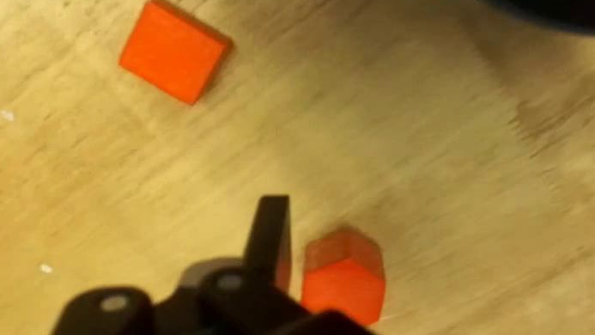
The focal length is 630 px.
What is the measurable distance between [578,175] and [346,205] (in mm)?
104

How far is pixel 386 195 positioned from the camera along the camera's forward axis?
280 millimetres

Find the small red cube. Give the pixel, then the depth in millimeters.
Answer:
(174,51), 245 millimeters

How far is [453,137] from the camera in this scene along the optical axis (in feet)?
0.879

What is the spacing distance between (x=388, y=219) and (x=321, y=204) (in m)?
0.031

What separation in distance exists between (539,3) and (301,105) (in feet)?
0.361

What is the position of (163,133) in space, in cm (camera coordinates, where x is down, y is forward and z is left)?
(-1.5, 27.5, 5.7)

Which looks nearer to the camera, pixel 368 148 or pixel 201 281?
pixel 201 281

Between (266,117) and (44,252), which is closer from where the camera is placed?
(266,117)

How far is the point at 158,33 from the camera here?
243 millimetres

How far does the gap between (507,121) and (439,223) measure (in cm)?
5.6

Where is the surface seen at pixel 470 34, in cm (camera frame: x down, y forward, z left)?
(-5.4, 25.1, -7.0)

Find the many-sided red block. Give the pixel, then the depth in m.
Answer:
[343, 292], 0.262 m

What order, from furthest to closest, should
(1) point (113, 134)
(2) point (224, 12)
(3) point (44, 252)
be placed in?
1. (3) point (44, 252)
2. (1) point (113, 134)
3. (2) point (224, 12)

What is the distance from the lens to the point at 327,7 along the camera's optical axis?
0.251 m

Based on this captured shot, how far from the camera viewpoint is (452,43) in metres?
0.253

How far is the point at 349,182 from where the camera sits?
27.9 centimetres

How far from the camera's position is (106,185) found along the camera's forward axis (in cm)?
28.6

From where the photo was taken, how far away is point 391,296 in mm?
299
